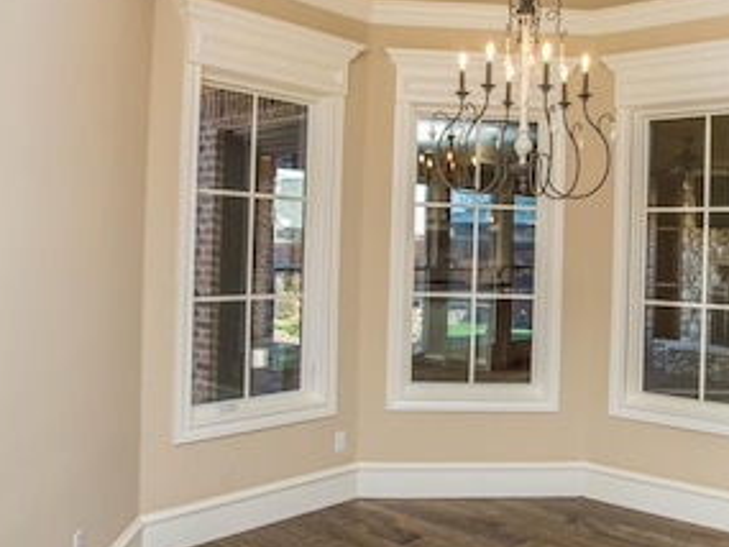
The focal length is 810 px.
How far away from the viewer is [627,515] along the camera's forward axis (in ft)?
14.1

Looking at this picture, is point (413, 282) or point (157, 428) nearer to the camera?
point (157, 428)

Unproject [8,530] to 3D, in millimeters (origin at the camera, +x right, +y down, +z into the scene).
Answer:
(-1005, 734, 2529)

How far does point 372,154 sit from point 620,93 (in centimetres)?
143

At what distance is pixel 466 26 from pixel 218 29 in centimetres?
142

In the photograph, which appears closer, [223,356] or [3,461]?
[3,461]

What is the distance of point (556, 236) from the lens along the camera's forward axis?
461 cm

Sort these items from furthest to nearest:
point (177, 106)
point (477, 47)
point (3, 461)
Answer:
point (477, 47) > point (177, 106) > point (3, 461)

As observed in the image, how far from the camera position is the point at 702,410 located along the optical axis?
13.7 ft

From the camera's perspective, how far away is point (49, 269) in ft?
8.91

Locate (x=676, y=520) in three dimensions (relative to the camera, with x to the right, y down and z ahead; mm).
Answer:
(1655, 1301, 4183)

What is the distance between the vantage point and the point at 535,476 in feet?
15.1

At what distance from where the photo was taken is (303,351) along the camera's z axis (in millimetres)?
4408

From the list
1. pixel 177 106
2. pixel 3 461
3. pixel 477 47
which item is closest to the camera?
pixel 3 461

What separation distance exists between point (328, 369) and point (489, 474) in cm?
110

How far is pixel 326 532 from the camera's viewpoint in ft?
13.4

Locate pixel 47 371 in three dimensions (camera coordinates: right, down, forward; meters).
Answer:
(-0.98, 0.30, 2.74)

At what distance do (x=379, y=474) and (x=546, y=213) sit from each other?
1.75 m

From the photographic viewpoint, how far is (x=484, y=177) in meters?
4.65

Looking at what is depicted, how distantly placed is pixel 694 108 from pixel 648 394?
1.59 metres

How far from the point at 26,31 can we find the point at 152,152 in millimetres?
1223

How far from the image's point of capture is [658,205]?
14.4 feet
